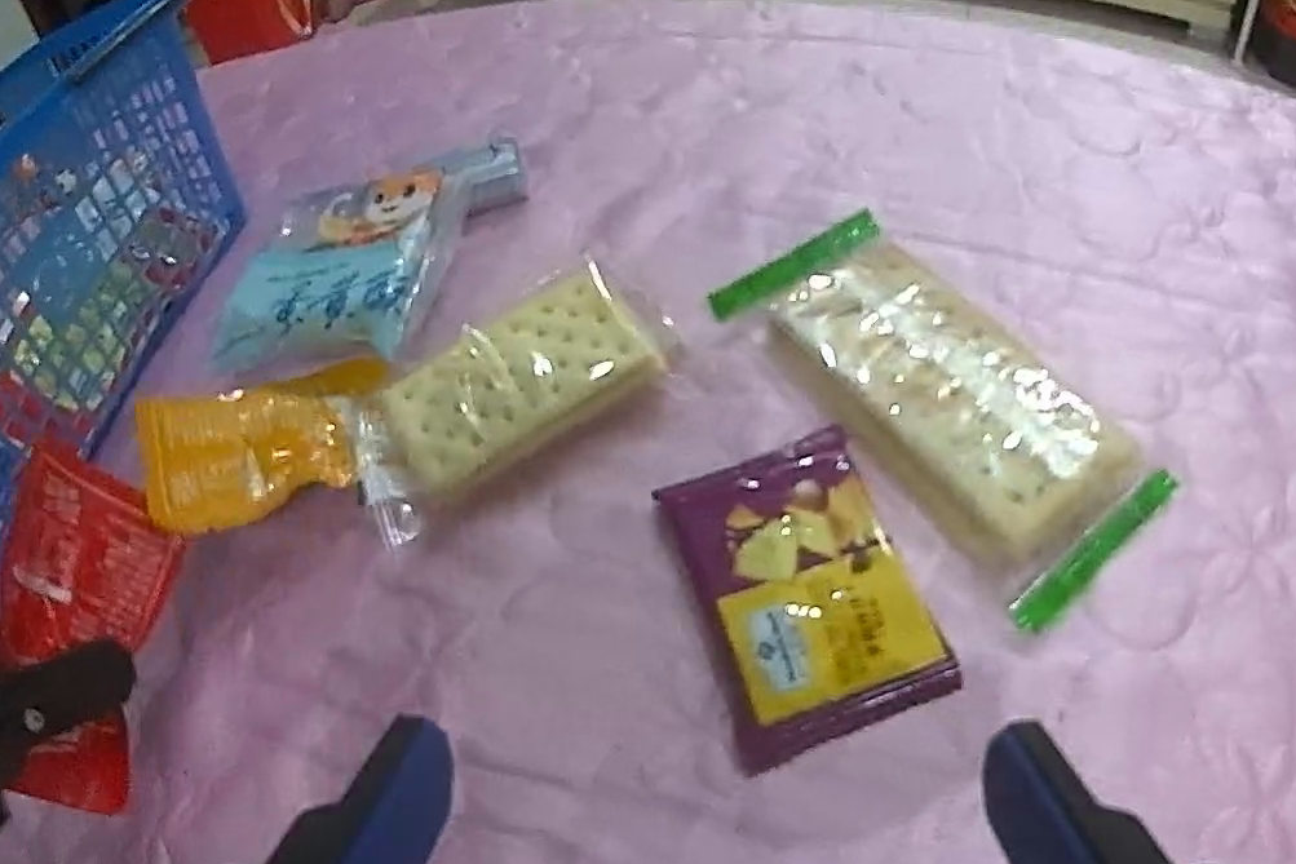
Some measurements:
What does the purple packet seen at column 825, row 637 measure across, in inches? 2.0 inches
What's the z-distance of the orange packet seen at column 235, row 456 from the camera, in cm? 20.2 centimetres
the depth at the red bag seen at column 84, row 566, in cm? 15.9 centimetres
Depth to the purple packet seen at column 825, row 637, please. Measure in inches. 7.2 inches
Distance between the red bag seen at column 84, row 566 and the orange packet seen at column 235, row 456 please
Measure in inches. 2.3 inches
